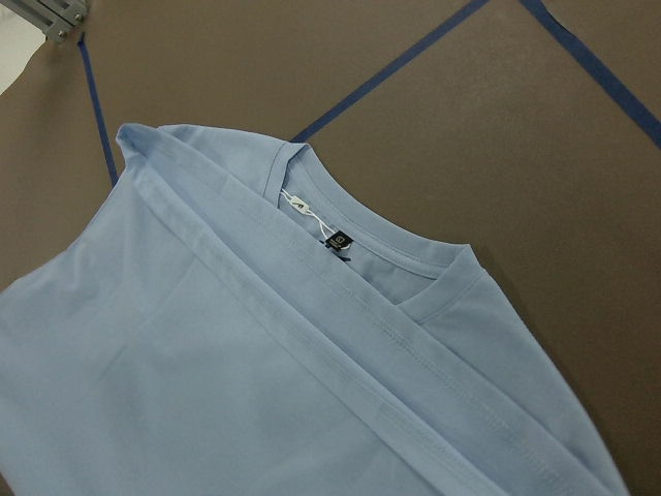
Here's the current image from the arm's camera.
[INFO] the surface at [482, 288] z-depth: 29.6 cm.
[INFO] the surface at [620, 127] depth estimate: 28.4 cm.
[INFO] distance camera to the surface at [387, 394]: 30.5 cm.
[INFO] Distance (the surface at [178, 451], the surface at [562, 424]): 27.4 cm.
[INFO] the surface at [231, 248] camera depth: 40.0 cm.
[INFO] measured depth of the surface at [178, 451]: 36.8 cm.
[INFO] farther one between the surface at [27, 228] and the surface at [562, 424]: The surface at [27, 228].
